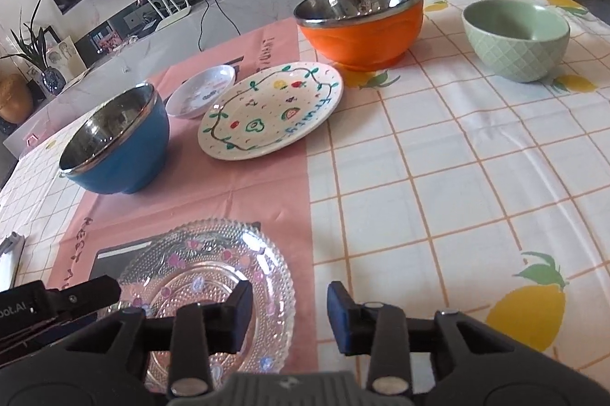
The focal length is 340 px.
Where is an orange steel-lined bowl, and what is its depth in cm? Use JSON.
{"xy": [365, 28], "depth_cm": 23.5}
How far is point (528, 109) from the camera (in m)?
0.200
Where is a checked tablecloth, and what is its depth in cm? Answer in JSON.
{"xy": [456, 197], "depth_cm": 18.2}
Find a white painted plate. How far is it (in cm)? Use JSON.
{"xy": [271, 108], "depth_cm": 29.8}
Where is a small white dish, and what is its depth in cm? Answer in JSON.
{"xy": [203, 90], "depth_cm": 38.7}
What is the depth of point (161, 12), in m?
1.411
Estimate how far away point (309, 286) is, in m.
0.181
